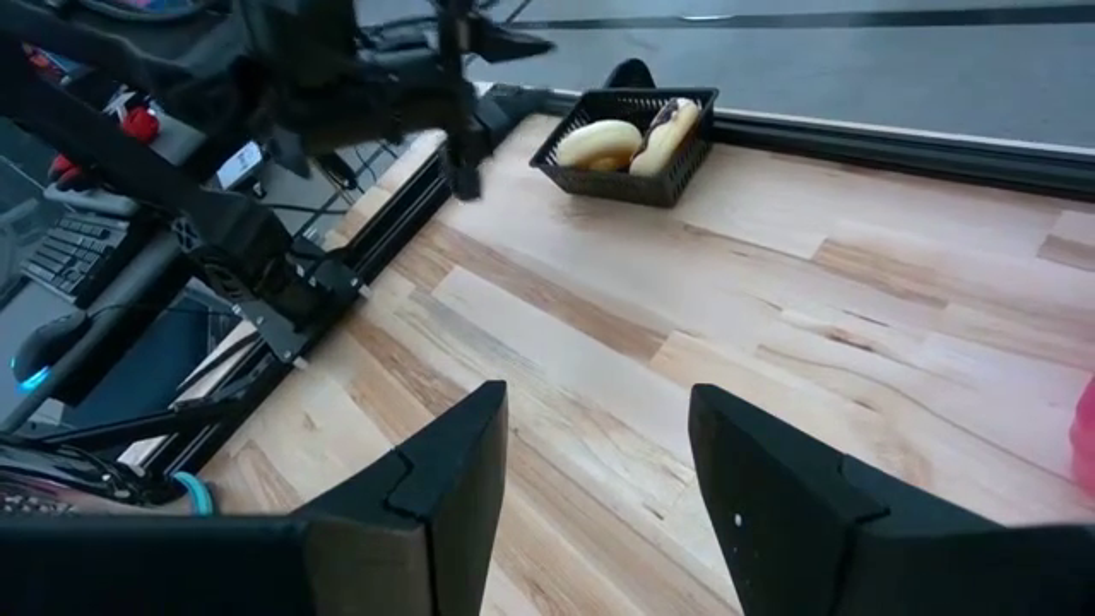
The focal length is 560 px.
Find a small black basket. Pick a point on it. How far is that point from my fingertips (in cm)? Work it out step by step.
Where the fingertips would meet: at (602, 406), depth ≈ 10.9 cm
Small black basket: at (633, 103), depth ≈ 56.5 cm
Ahead = object depth - fingertip depth = 56.5 - 10.9 = 45.6 cm
Right of the fingertips ≈ 7.6 cm
Down from the fingertips ≈ -22.9 cm
Distance = √(ahead² + right² + down²) = √(45.6² + 7.6² + (-22.9)²) = 51.6 cm
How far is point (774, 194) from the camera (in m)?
0.461
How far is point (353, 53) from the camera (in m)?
0.337
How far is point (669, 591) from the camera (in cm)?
32.6
